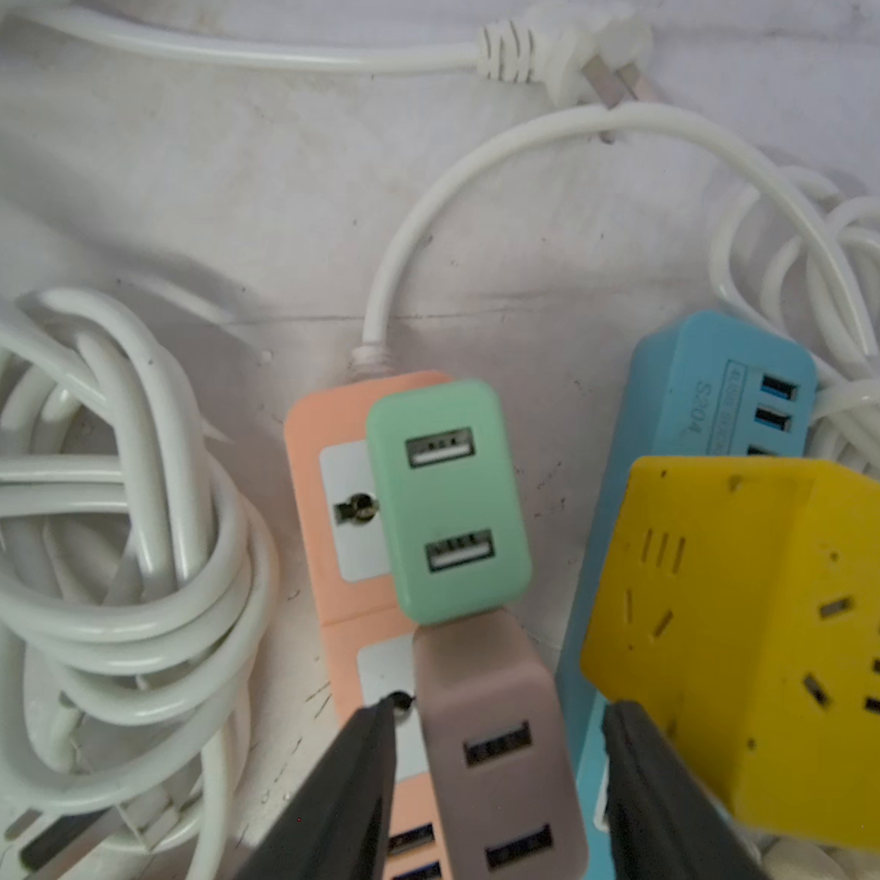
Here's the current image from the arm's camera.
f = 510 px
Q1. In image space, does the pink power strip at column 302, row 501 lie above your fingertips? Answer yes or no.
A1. yes

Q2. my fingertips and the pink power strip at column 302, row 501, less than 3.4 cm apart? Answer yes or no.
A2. no

